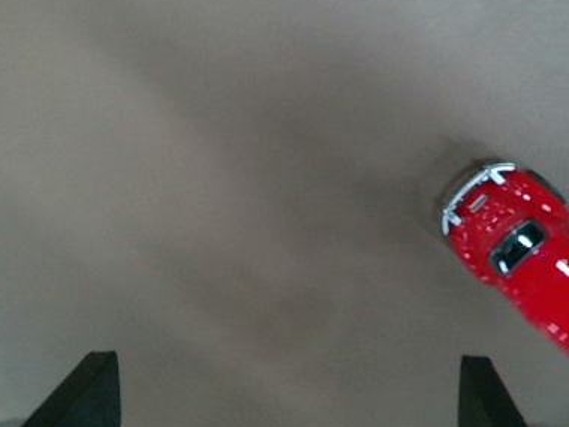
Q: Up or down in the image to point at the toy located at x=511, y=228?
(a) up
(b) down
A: (a) up
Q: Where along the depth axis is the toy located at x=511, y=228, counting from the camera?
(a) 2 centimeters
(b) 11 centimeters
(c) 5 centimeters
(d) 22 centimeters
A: (d) 22 centimeters
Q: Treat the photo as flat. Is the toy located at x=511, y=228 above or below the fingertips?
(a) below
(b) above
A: (b) above
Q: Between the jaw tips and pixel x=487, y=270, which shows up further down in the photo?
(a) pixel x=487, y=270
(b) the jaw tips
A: (b) the jaw tips
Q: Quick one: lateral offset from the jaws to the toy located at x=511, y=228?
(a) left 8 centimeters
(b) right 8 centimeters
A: (b) right 8 centimeters
